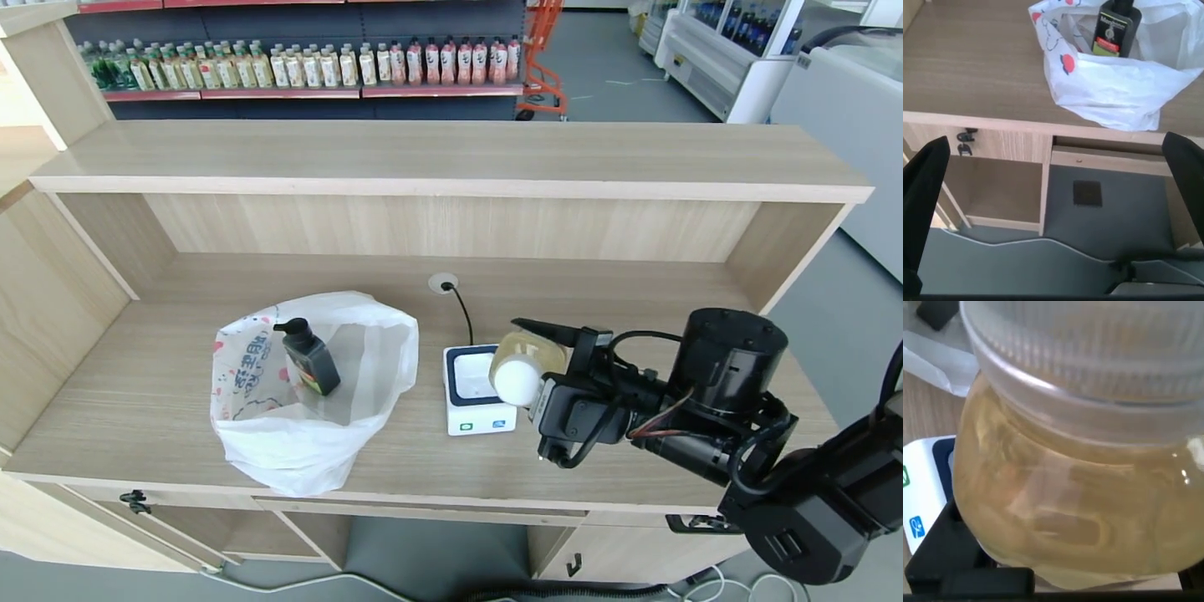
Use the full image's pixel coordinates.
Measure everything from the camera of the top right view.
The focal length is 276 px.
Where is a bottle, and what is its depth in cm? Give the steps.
Location: (1118, 30)
Endpoints: (1096, 23), (1135, 32)
Size in pixels = sqrt((1135 - 1096)**2 + (32 - 23)**2) = 40 px
Actual size ~ 6.4 cm
Depth = focal length * actual size / size in pixels = 276 * 6.4 / 40 = 44.2 cm
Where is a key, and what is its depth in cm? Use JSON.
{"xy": [964, 147], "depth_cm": 49.7}
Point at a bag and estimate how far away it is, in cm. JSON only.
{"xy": [1122, 68], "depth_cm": 36.3}
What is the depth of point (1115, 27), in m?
0.43
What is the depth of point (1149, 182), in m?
1.19
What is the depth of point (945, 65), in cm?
50.0
